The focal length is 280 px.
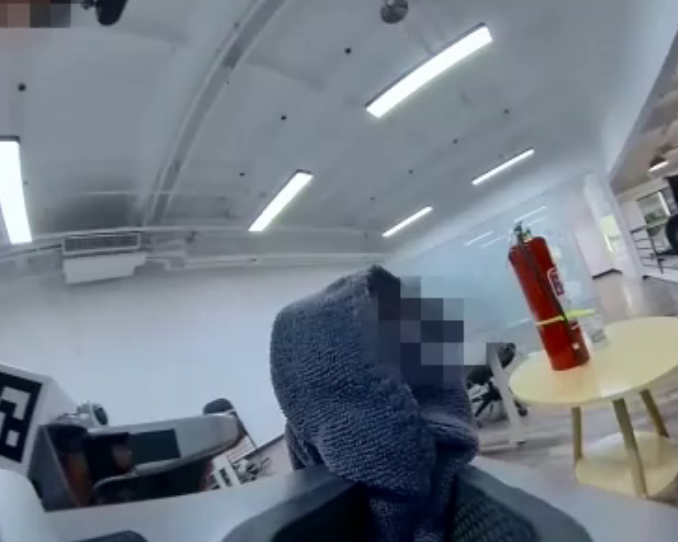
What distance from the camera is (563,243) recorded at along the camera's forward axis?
171.50 inches

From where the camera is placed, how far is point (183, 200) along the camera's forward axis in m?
4.000

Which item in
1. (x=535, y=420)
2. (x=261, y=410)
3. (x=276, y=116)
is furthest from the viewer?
(x=261, y=410)

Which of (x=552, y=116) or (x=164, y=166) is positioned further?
(x=552, y=116)

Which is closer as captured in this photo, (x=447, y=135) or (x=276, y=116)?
(x=276, y=116)

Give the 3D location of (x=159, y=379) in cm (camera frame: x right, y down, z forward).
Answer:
(-243.9, 131.6, 342.8)

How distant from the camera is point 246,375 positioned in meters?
4.184

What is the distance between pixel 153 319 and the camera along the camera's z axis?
371.0 cm

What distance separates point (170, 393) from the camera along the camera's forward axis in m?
3.429

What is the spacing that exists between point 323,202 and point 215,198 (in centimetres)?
209.8

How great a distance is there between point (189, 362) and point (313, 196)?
11.352 ft

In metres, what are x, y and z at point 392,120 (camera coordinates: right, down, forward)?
(0.693, -2.248, 3.970)

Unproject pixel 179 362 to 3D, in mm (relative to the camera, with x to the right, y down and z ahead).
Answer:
(-2242, 1170, 3689)

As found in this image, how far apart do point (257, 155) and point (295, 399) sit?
13.868 ft

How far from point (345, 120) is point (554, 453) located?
4.223 metres

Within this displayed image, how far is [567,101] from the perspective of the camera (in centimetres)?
371.4

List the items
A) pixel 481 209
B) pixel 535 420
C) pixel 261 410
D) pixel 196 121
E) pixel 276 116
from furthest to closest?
pixel 481 209, pixel 261 410, pixel 276 116, pixel 196 121, pixel 535 420

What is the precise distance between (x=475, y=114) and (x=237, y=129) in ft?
12.138

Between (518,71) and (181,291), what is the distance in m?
5.870

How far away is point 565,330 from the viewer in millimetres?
635

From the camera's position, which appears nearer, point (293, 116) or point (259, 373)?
point (293, 116)

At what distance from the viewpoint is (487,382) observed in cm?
207.6

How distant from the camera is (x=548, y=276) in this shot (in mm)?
674
